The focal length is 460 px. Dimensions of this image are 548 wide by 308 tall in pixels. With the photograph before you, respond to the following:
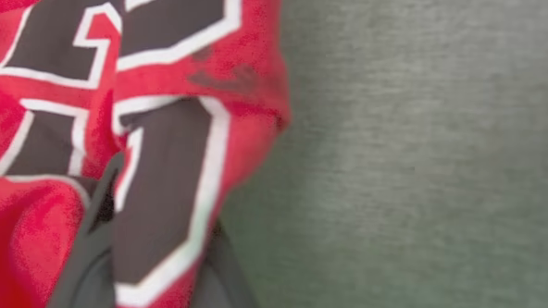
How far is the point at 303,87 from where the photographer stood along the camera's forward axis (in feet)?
0.417

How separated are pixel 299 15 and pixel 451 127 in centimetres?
4.7

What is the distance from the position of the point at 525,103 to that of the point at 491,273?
39mm

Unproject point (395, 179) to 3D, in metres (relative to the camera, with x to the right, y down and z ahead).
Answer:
(0.028, 0.006, 0.122)

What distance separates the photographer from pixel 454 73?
0.397ft

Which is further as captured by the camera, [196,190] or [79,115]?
[79,115]

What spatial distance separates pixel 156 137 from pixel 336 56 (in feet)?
0.214

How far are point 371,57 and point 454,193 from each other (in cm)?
3.8

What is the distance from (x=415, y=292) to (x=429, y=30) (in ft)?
0.208

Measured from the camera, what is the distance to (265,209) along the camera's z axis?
12.7 cm

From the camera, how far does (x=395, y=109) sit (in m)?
0.123

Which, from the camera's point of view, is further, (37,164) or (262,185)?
(262,185)

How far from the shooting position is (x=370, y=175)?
123 mm

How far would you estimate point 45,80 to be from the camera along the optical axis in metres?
0.107

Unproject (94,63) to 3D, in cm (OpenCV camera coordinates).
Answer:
(-4.4, -2.3, 10.7)

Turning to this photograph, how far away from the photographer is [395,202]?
0.122 metres

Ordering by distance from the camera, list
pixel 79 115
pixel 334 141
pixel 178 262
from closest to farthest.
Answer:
1. pixel 178 262
2. pixel 79 115
3. pixel 334 141

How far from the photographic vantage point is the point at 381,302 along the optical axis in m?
0.121

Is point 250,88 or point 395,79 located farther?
point 395,79

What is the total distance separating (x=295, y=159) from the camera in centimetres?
12.6

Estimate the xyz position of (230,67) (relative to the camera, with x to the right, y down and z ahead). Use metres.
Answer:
(-0.008, -0.015, 0.081)

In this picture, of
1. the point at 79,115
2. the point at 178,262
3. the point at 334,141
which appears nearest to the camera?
the point at 178,262

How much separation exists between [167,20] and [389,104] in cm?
6.4
